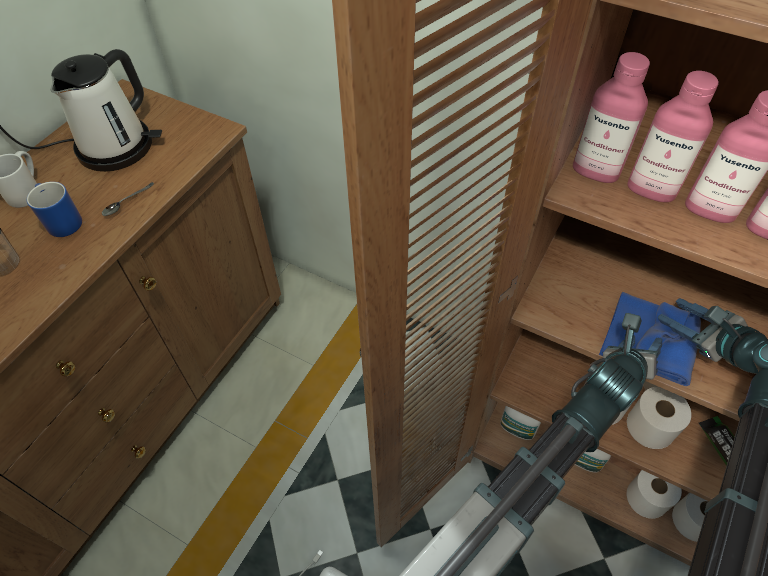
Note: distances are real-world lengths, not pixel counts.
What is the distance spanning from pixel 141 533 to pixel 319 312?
87.9 cm

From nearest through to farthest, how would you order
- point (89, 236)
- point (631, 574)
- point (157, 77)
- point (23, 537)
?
point (89, 236)
point (23, 537)
point (631, 574)
point (157, 77)

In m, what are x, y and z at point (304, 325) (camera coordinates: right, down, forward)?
(-0.277, 0.131, 2.174)

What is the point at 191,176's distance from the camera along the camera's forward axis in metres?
1.474

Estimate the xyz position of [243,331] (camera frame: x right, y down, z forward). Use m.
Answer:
(-0.456, 0.141, 2.025)

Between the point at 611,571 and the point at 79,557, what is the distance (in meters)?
1.463

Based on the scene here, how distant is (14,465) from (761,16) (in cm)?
152.5

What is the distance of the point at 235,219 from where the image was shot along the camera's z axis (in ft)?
5.711

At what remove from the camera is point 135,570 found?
1.710 meters

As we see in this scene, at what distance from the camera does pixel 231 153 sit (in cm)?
159.1

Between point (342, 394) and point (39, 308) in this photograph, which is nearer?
point (39, 308)

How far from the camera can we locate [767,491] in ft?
2.589

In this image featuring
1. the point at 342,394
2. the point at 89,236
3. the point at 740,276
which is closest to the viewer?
the point at 740,276

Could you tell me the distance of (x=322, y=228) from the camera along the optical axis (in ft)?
6.739

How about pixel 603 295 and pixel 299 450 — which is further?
pixel 299 450

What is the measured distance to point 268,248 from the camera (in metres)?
1.956

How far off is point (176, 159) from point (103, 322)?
422mm

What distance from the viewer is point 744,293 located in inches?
50.45

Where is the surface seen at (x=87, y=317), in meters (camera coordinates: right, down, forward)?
(-0.646, 0.064, 1.359)

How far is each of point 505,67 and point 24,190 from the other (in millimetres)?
1186

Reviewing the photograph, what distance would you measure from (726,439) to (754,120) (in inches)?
33.93

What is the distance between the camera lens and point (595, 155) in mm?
961

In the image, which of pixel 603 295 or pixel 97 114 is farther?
pixel 97 114
